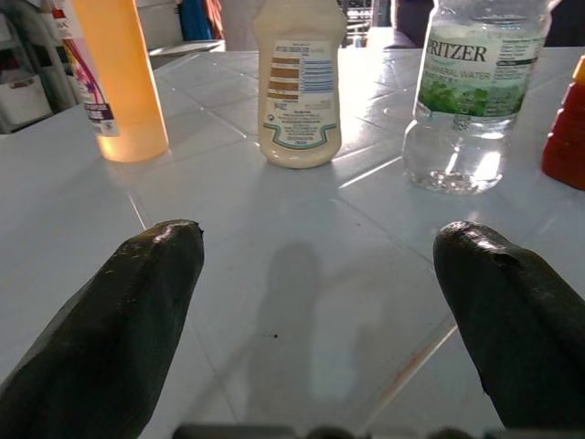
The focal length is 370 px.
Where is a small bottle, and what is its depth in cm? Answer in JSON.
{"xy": [101, 31], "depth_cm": 23.9}
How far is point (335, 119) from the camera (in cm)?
26.2
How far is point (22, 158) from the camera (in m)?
0.321
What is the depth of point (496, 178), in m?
0.233
